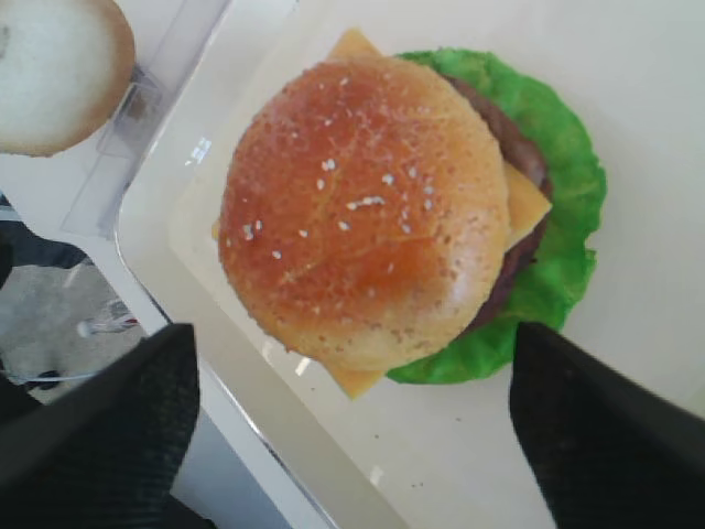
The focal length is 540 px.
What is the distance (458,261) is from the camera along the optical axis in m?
0.122

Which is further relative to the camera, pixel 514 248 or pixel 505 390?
pixel 505 390

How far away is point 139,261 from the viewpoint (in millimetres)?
264

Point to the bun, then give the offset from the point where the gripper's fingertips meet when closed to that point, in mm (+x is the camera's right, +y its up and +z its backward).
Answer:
(364, 211), offset (2, 33, 0)

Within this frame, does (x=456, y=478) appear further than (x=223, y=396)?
No

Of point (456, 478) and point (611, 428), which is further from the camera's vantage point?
point (456, 478)

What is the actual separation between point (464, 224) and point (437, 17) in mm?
124

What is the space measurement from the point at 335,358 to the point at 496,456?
0.099m

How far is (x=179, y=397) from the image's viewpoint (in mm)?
110

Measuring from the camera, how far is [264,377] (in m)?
0.243

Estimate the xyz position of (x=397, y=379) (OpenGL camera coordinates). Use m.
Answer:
(0.015, -0.047, -0.193)

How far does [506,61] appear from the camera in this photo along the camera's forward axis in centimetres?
19.9

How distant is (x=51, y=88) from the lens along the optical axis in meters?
0.259

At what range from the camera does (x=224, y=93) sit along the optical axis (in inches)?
10.00

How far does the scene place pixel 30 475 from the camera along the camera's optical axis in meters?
0.063

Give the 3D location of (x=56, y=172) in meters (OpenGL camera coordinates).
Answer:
(-0.182, 0.046, -0.330)

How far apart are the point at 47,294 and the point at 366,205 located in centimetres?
200.0

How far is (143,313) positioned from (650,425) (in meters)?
0.263
